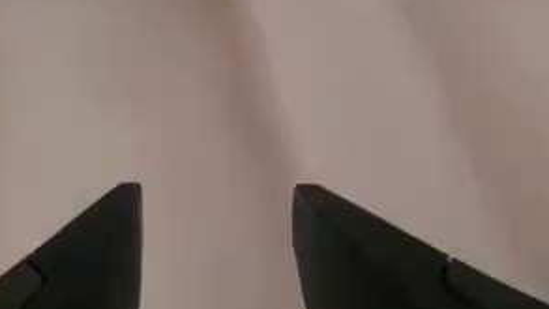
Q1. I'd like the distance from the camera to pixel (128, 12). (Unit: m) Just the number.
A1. 0.220

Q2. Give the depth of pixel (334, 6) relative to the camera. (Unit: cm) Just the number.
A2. 20.2

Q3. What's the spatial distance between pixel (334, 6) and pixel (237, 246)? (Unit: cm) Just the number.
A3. 8.3

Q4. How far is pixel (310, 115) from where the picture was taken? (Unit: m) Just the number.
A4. 0.193

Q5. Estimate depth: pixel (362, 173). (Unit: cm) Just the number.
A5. 18.5

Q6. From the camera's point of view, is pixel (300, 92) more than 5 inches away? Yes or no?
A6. Yes

